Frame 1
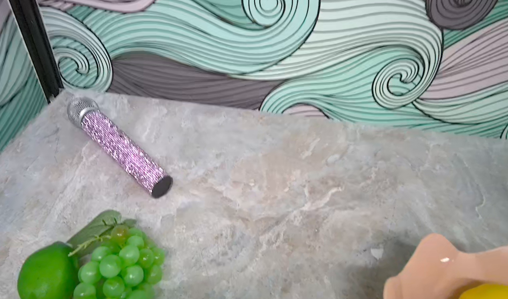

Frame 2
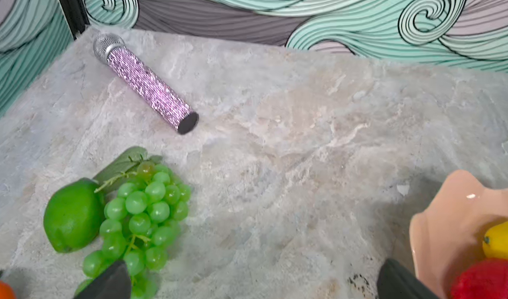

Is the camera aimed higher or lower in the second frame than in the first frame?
lower

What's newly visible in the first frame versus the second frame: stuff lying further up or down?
up

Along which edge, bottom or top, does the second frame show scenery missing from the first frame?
bottom

